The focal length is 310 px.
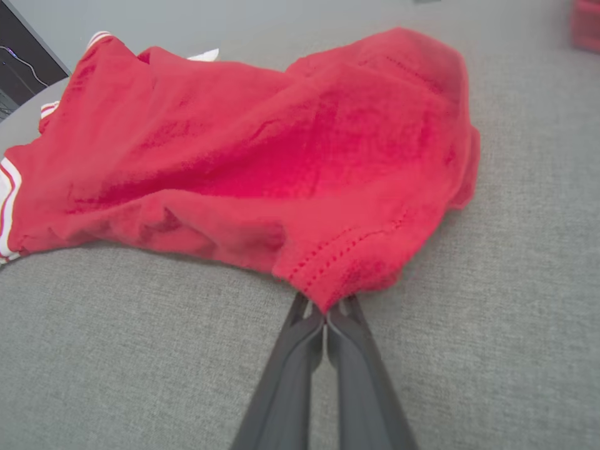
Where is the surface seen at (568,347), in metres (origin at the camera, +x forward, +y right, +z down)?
(0.098, 0.092, 0.042)

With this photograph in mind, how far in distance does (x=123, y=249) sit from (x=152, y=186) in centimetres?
4.4

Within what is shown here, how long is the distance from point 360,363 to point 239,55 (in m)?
0.343

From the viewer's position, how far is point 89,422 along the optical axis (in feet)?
0.484

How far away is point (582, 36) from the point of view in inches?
6.71

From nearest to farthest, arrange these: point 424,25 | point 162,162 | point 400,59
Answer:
point 400,59 → point 162,162 → point 424,25

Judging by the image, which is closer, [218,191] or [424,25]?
[218,191]

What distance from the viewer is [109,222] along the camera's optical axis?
0.625 feet

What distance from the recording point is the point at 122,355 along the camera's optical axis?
0.521 ft

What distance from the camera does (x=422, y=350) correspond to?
0.113 meters

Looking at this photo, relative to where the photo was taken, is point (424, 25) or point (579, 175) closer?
point (579, 175)

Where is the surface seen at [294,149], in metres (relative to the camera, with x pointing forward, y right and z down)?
(0.162, -0.003, -0.040)

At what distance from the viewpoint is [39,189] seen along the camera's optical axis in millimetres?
229

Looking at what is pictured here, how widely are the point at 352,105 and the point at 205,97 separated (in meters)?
0.099

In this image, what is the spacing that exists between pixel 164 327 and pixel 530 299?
0.163 m

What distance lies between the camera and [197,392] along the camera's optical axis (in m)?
0.136

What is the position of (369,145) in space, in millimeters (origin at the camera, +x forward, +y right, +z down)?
(151, 35, -39)

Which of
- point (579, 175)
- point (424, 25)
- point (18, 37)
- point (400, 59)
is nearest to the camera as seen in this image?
point (579, 175)

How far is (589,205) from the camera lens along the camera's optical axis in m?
0.119

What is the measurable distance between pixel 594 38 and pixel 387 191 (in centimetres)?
17.1

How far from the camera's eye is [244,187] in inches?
6.86

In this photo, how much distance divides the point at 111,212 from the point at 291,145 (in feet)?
0.377

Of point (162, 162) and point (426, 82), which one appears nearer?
point (426, 82)
